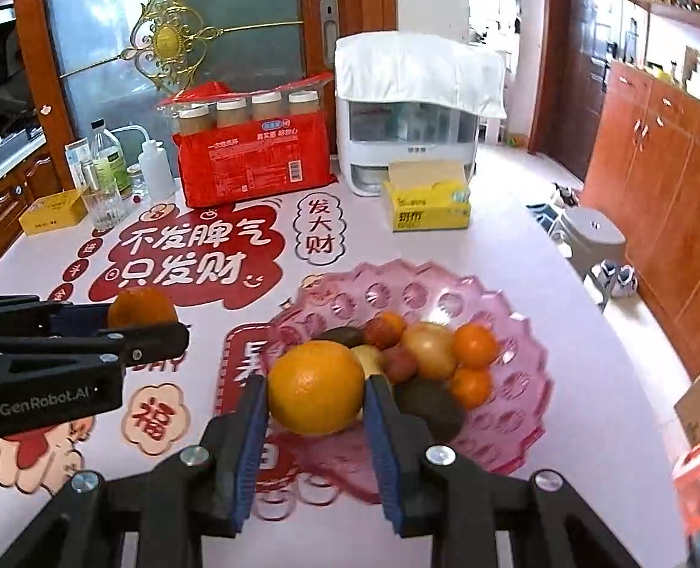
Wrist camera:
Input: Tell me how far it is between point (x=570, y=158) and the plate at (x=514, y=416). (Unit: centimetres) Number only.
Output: 307.4
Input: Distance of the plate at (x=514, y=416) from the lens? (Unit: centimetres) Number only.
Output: 30.1
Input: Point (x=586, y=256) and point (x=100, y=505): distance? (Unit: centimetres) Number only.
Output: 151.1
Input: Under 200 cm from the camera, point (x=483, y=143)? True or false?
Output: False
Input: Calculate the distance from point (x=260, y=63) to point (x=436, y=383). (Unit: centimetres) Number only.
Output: 71.5
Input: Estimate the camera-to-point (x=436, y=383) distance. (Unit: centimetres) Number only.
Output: 33.2
